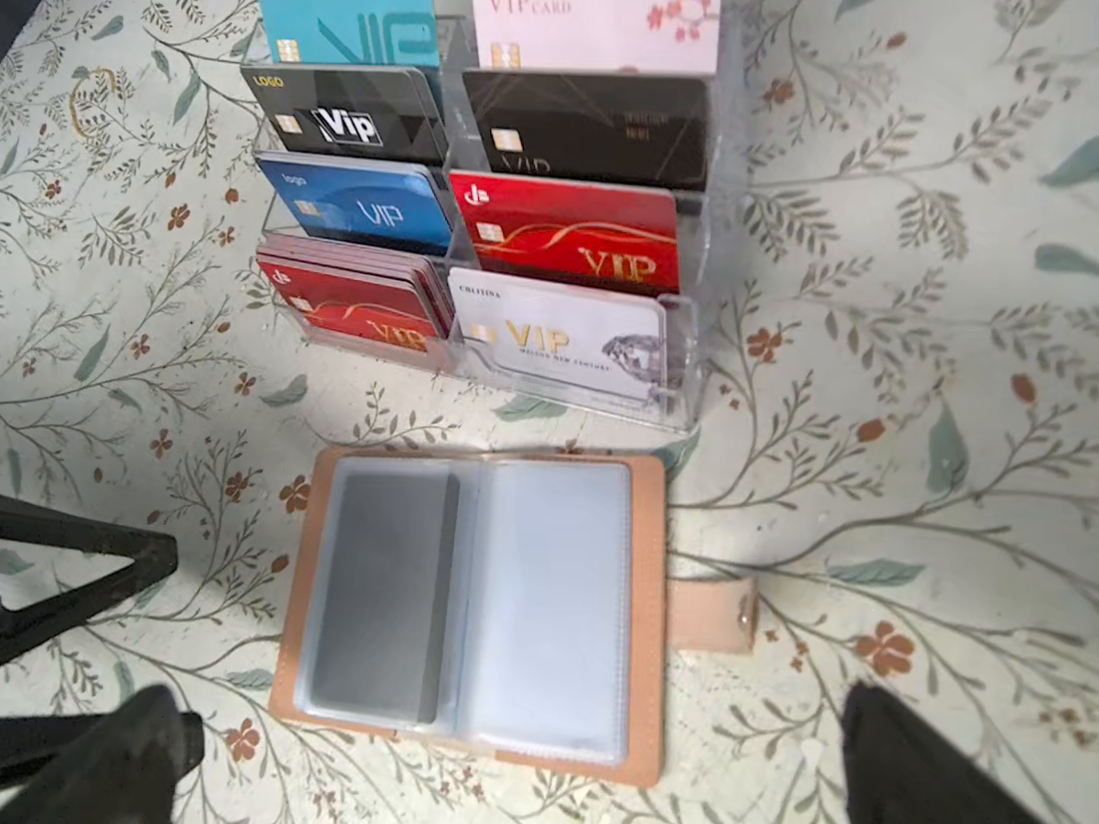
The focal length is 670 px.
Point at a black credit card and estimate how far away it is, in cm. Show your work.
Location: (593, 126)
Edge pixels: (477, 123), (708, 134)
Size in the image = sqrt((708 - 477)^2 + (134 - 123)^2) = 231 px
Physical size ≈ 8.4 cm
Distance = focal length * physical size / size in the image = 670 * 8.4 / 231 = 24.4 cm
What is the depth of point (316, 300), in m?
0.306
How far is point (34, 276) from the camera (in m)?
0.440
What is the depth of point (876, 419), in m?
0.244
